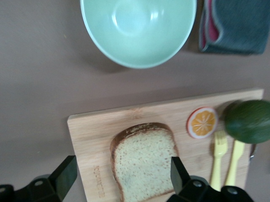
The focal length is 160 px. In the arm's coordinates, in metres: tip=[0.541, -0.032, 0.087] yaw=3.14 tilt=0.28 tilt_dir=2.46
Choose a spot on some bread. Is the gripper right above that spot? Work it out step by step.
Bread: pixel (144, 160)
Going straight down, the gripper lands at: (115, 125)
Offset right in the image ≈ 0.042 m
Offset up in the image ≈ -0.060 m
Image right, in the arm's axes = (cos(yaw), sin(yaw)) = (cos(3.14), sin(3.14)) = (-1.000, 0.002)
Image up, in the arm's axes = (-sin(yaw), cos(yaw)) = (-0.002, -1.000)
Move = offset right × image right + offset up × image up = 0.042 × (-1.000, 0.002) + (-0.060) × (-0.002, -1.000) = (-0.042, 0.060) m
Goal = tip + move = (0.541, -0.032) + (-0.042, 0.060) = (0.499, 0.028) m
Distance to move = √((-0.042)² + 0.060²) = 0.073 m
Lined up (within 0.02 m)? 0.073 ≥ 0.02, so no
